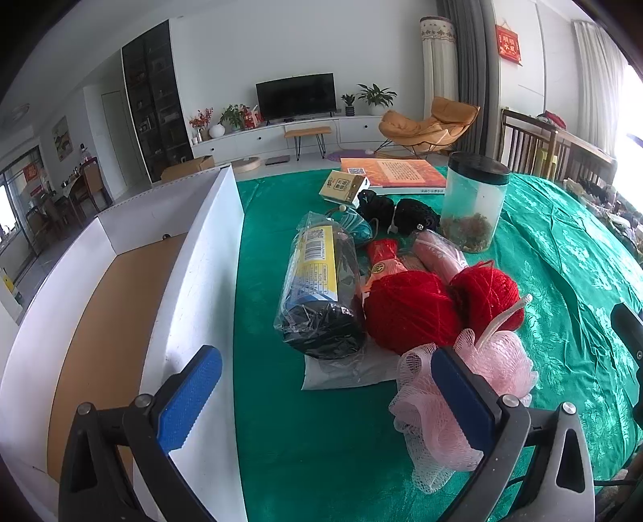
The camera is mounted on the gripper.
Report the point-to-point distance between the white box at (193, 257) and point (175, 104). (in centimetres) Just the number.
Answer:
323.0
How far does the camera sit from the pink bath pouf at (502, 361), in centimetres? Just the number.
Answer:
10.1
I'd like to know which is nearer the camera: the red yarn balls at (410, 309) or the white box at (193, 257).
Answer:
red yarn balls
How much distance separates the camera from the green worktop at (322, 442), in centimetres? Just the number.
Answer:
15.0
point (240, 225) or point (271, 439) nearer to camera
Answer:
point (271, 439)
Where along the depth axis is point (175, 104), counting from the camera, in centimetres? Just the number.
Answer:
202.0
